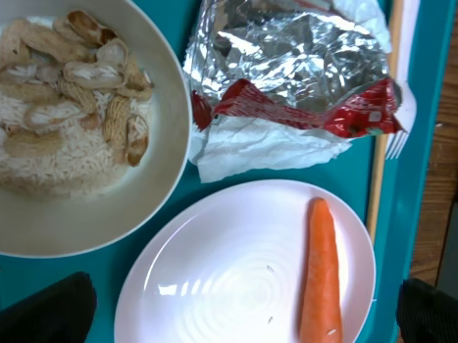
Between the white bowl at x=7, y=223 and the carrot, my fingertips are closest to the white bowl.
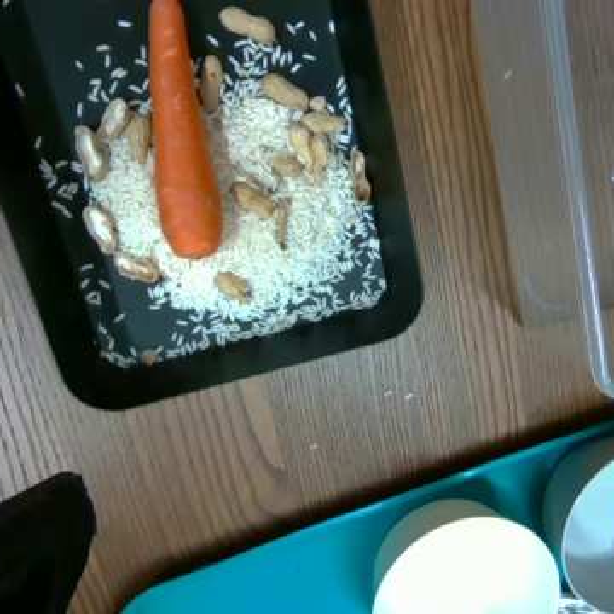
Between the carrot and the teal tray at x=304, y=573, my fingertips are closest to the carrot.
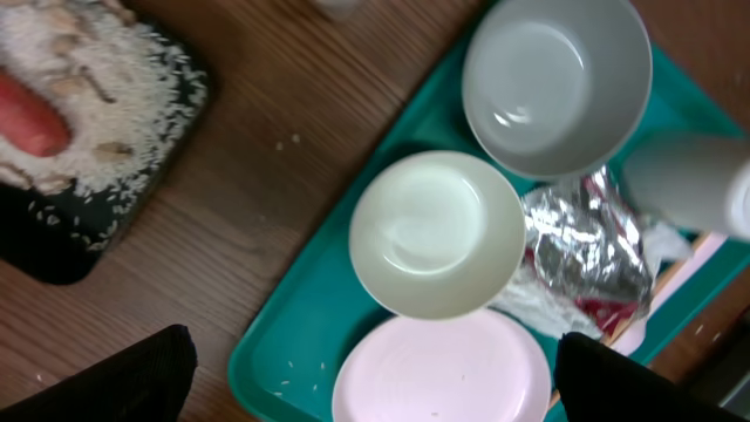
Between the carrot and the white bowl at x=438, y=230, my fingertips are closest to the white bowl.
